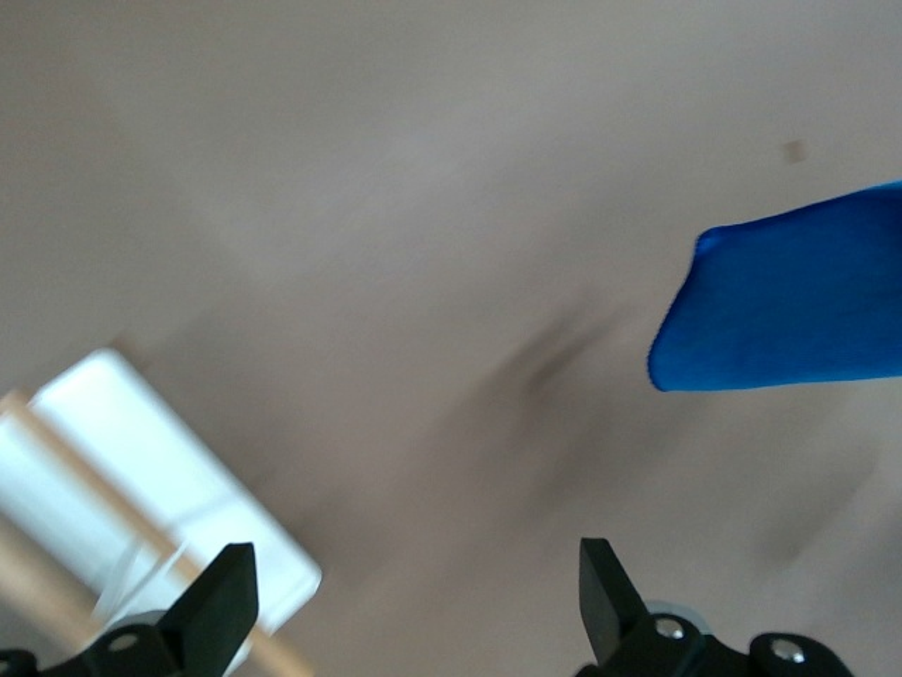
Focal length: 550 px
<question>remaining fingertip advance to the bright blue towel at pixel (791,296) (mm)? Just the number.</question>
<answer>144</answer>
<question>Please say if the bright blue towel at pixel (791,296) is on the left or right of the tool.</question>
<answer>right</answer>
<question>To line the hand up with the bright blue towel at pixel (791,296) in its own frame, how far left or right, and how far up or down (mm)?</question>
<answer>right by 196; up by 76</answer>
